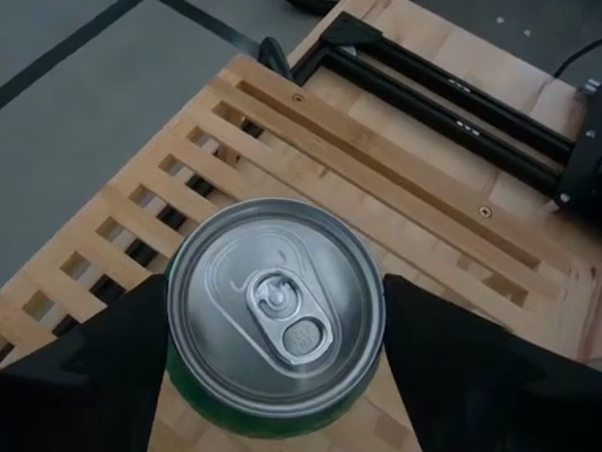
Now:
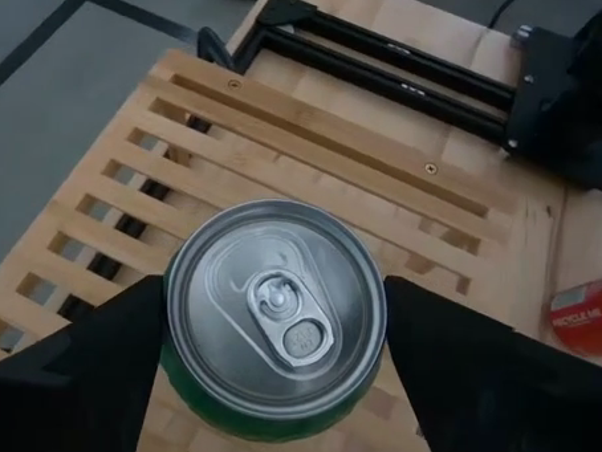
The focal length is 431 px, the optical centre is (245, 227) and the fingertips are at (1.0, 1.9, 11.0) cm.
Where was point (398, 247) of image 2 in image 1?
[434, 280]
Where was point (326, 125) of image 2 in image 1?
[382, 151]
